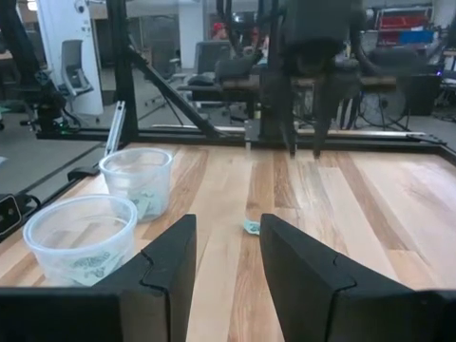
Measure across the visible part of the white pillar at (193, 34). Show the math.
Real size ≈ 30.8 cm
Opposite edges: (180, 34), (204, 34)
Size in the image = 204 − 180 = 24 px
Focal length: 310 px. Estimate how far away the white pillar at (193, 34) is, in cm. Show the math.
Depth = focal length × real size ÷ size in the image = 310 × 30.8 ÷ 24 = 397.8 cm
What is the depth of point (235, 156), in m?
0.70
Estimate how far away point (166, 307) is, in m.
0.06
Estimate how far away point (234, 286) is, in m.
0.33
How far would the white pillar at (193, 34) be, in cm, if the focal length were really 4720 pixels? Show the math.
Depth = focal length × real size ÷ size in the image = 4720 × 30.8 ÷ 24 = 6057.3 cm
